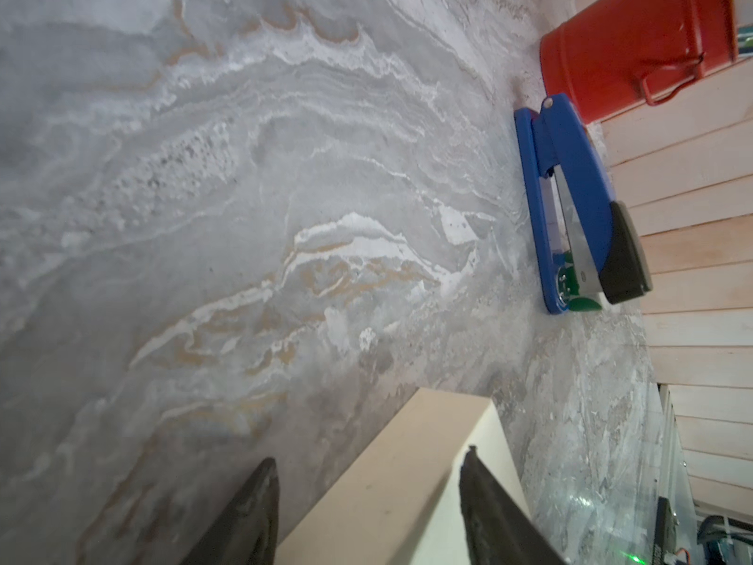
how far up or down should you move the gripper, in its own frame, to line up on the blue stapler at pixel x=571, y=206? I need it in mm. up 34mm
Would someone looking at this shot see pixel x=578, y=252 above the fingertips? yes
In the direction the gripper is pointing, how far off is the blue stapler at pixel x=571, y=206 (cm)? roughly 17.1cm
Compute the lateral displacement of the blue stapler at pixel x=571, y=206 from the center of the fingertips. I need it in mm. right 149mm
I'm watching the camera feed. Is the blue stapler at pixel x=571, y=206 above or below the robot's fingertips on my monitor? above
